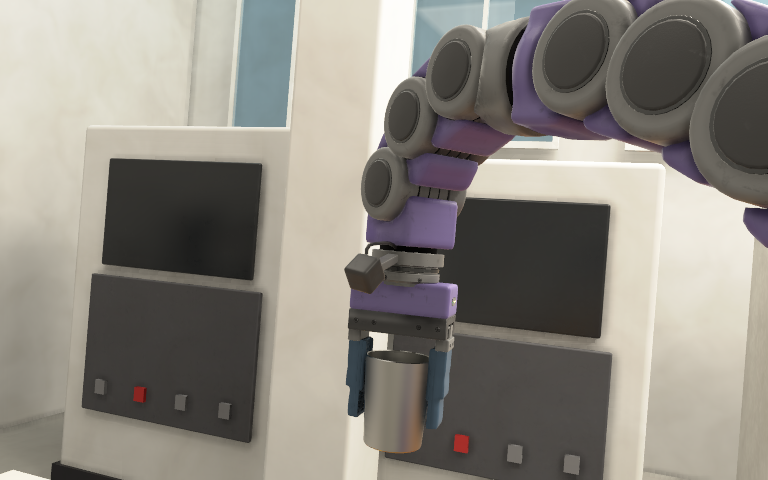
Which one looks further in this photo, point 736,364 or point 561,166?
point 736,364

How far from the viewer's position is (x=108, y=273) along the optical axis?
334.5 centimetres

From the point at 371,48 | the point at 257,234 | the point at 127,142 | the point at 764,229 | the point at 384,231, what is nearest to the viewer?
the point at 764,229

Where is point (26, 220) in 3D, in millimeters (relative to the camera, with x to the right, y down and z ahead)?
(-2421, -132, 4313)

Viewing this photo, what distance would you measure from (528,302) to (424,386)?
2.213 meters

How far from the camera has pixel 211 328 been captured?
3071 millimetres

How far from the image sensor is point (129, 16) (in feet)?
16.577

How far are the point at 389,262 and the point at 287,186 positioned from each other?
1986 millimetres

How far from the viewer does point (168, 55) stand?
216.76 inches

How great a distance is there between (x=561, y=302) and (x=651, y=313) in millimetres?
354

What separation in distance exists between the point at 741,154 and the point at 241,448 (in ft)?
9.978

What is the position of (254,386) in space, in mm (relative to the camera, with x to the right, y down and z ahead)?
(-609, 689, 2994)

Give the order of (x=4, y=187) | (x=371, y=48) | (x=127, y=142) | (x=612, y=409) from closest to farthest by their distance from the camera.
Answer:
(x=371, y=48) → (x=612, y=409) → (x=127, y=142) → (x=4, y=187)

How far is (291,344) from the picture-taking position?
2474mm

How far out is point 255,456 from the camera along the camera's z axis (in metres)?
3.006

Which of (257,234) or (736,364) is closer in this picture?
(257,234)

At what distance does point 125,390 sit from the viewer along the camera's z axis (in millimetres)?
3241

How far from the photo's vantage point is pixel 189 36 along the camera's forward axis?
574.6 cm

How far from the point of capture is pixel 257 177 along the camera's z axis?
3012 millimetres

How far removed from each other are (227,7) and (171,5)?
0.480 metres

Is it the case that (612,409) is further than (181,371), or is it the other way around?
(181,371)

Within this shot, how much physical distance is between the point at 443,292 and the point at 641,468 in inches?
94.95

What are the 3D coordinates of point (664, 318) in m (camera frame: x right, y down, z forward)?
(1.926, 0.539, 4.374)
